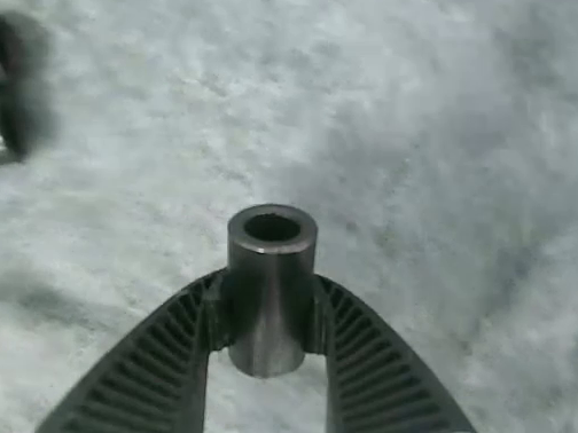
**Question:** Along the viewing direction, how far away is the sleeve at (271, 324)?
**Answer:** Approximately 11.3 cm

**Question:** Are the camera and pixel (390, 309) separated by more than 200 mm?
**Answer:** No

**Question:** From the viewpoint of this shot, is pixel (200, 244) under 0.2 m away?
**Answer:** Yes

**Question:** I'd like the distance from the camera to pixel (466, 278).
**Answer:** Approximately 14.7 cm

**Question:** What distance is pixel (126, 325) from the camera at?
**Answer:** Approximately 14.8 cm

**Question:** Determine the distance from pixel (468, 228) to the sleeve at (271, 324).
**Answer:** Approximately 6.7 cm

